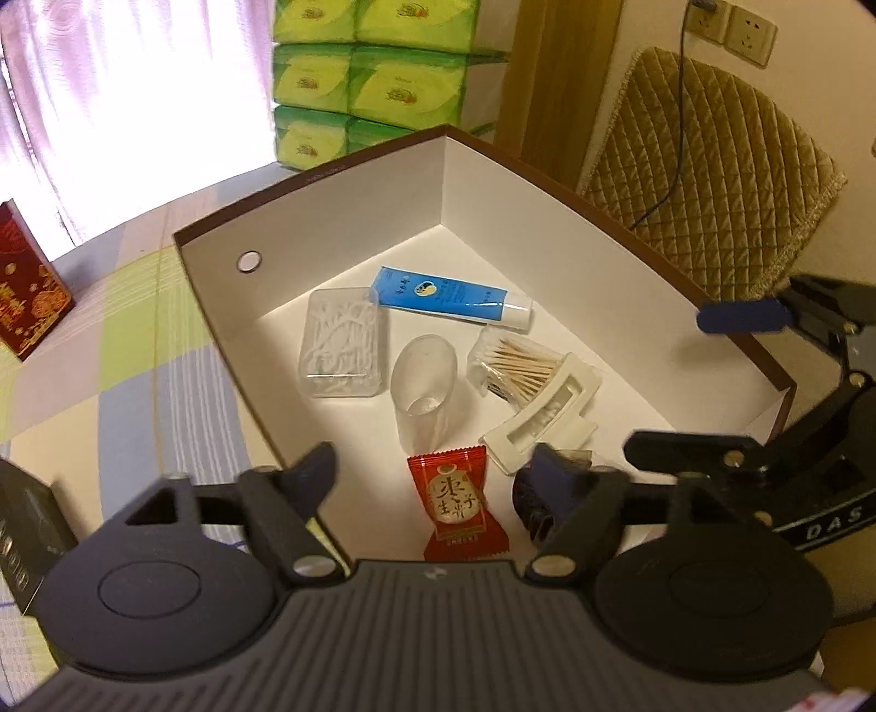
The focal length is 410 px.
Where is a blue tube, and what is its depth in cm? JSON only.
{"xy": [399, 290], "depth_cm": 34.5}
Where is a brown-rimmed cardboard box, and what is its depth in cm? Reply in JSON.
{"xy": [433, 201], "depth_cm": 37.4}
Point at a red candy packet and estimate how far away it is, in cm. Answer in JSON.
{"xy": [448, 480], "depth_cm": 24.1}
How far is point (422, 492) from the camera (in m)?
0.24
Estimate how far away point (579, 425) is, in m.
0.25
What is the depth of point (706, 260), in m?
0.57
